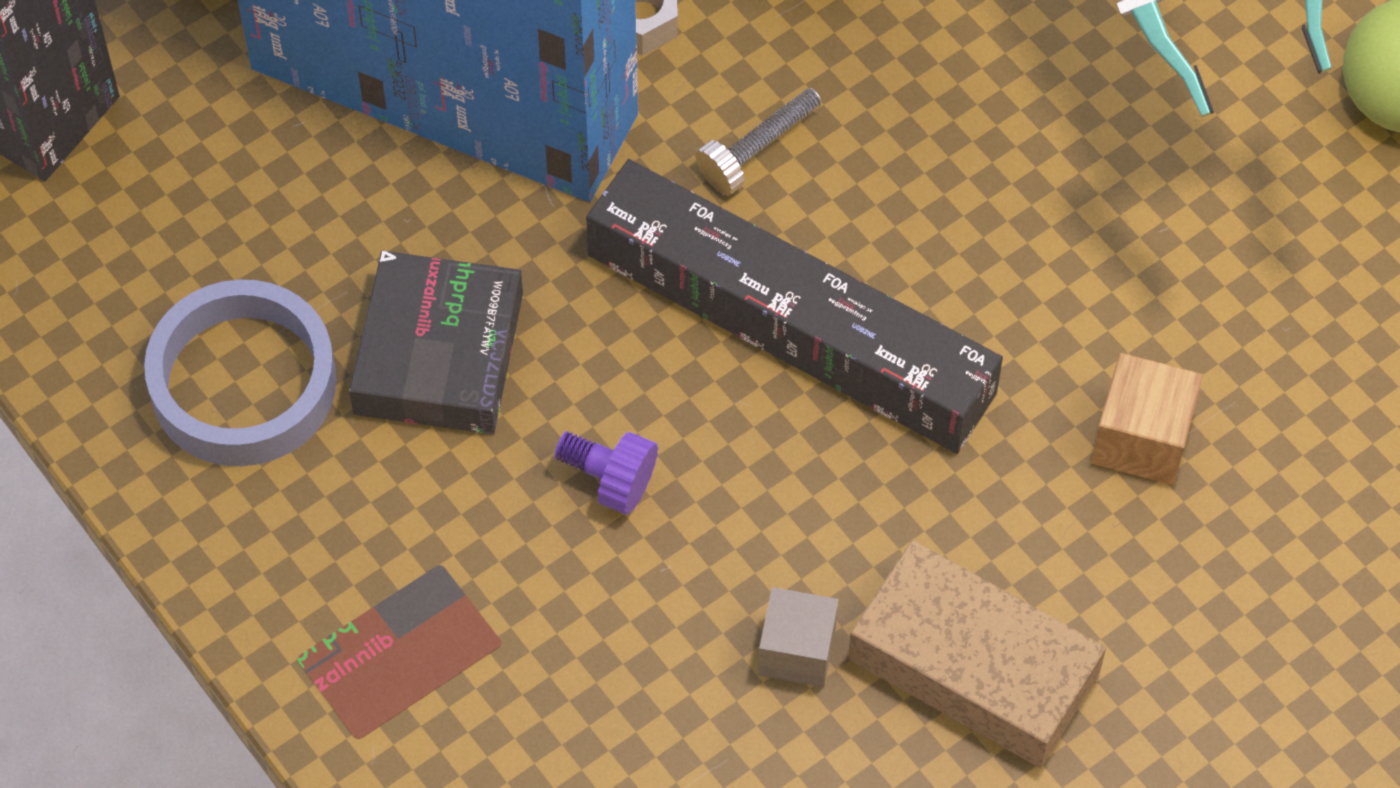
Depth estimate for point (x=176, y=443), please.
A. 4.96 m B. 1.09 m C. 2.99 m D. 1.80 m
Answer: D
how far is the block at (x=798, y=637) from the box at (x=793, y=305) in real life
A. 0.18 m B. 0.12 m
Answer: A
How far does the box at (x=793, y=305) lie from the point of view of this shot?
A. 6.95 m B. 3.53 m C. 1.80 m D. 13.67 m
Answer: C
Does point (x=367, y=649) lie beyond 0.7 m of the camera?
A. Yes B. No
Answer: A
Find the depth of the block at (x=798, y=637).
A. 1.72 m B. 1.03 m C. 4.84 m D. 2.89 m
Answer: A
